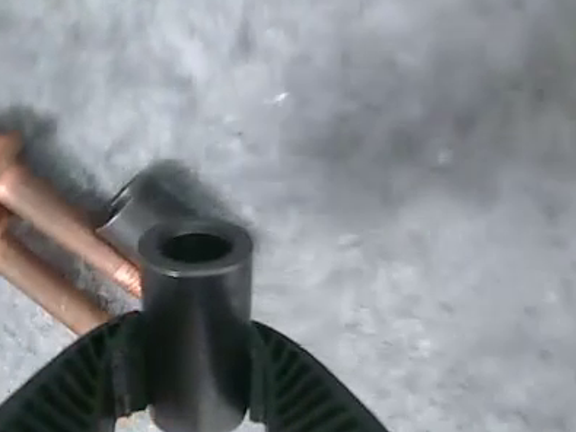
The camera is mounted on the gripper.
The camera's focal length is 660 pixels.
line length the surface at (169, 393) to the black sleeve @ (194, 302) (centimetres): 2.1
line length the surface at (280, 213) to the surface at (505, 15) (centimetres): 6.6
line length the surface at (105, 333) to the surface at (282, 243) (centimetres): 6.1
